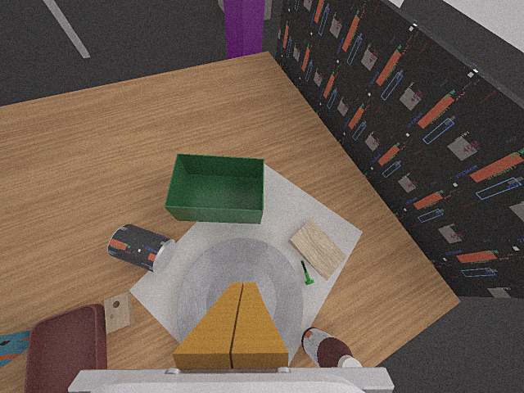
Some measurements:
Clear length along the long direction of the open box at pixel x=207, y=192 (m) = 0.204
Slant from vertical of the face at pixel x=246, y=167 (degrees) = 0
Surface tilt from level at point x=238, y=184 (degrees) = 0
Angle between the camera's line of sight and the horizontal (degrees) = 65
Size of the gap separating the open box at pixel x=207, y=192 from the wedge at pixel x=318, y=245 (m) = 0.082
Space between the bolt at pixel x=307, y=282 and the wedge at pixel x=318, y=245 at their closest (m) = 0.008
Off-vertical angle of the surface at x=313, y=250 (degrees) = 78
